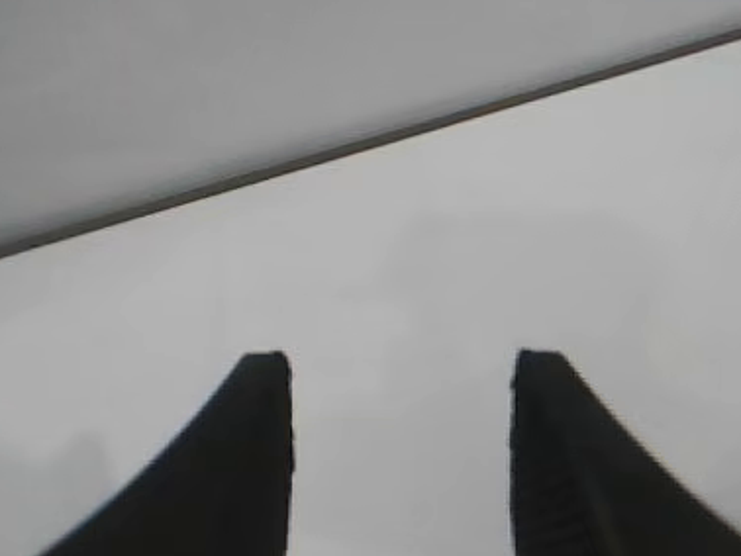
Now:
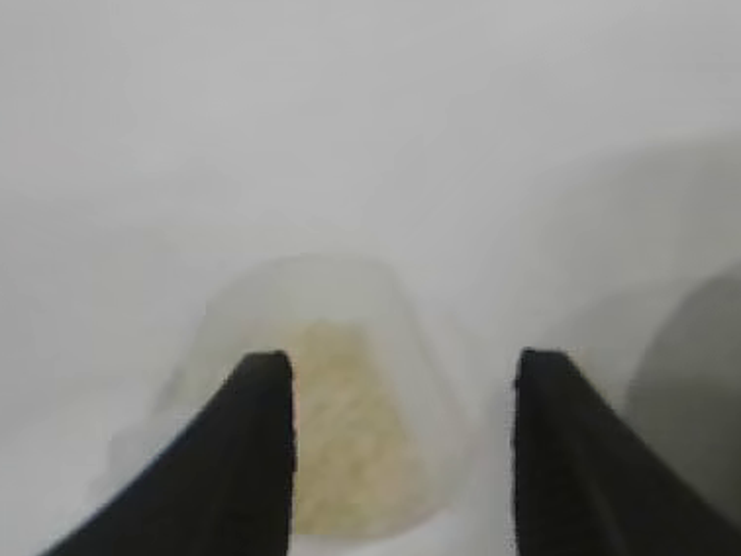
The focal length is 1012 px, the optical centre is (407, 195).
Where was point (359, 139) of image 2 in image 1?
out of view
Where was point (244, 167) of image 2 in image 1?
out of view
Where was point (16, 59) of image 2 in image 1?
out of view
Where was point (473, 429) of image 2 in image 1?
out of view
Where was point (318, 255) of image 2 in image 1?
out of view
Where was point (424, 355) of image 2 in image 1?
out of view
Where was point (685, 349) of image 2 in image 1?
out of view
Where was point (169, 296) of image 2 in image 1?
out of view
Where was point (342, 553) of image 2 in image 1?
out of view
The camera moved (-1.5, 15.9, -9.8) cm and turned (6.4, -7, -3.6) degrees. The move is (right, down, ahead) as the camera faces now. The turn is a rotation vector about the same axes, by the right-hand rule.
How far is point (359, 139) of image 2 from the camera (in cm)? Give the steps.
Same point in image 1: out of view, so can't triangulate
Depth by eye: about 35.5 cm
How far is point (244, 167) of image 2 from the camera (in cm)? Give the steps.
Same point in image 1: out of view, so can't triangulate
Depth by eye: about 33.9 cm
